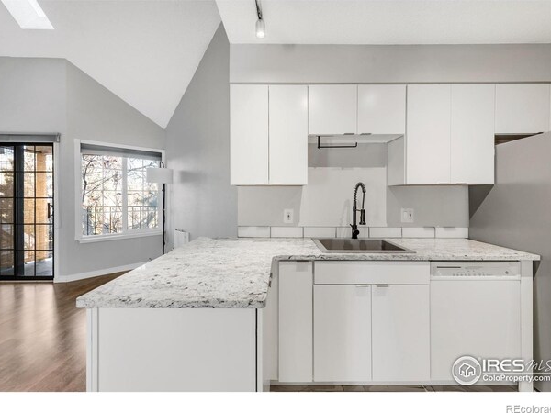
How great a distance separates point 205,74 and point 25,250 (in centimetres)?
355

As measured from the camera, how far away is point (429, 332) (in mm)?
1894

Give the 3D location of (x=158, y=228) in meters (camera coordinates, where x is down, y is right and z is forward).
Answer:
(0.37, -1.95, 5.19)

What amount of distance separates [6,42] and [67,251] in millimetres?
2738

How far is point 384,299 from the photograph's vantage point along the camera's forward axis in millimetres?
1883

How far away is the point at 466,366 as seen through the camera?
6.33 feet

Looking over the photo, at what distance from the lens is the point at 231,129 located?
7.35ft

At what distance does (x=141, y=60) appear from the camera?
13.3 ft

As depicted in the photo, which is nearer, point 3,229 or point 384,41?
point 384,41

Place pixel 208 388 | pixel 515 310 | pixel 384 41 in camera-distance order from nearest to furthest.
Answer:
pixel 208 388 → pixel 515 310 → pixel 384 41

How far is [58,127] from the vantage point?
417 cm

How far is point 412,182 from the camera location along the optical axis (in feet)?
7.40

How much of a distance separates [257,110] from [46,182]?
3741 millimetres

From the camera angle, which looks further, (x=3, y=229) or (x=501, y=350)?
(x=3, y=229)

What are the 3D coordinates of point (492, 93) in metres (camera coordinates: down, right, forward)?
(-0.80, 1.54, 2.25)

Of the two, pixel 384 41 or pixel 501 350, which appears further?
pixel 384 41

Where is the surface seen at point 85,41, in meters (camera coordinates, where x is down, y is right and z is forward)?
(-2.04, -2.35, 3.85)

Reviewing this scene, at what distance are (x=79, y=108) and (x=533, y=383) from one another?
5.42 metres

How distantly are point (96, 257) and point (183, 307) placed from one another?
13.8 feet

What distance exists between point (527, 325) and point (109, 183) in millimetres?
5069

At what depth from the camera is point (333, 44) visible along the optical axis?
227 cm

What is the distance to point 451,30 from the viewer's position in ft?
6.97

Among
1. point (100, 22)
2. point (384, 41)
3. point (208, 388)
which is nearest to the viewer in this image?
point (208, 388)
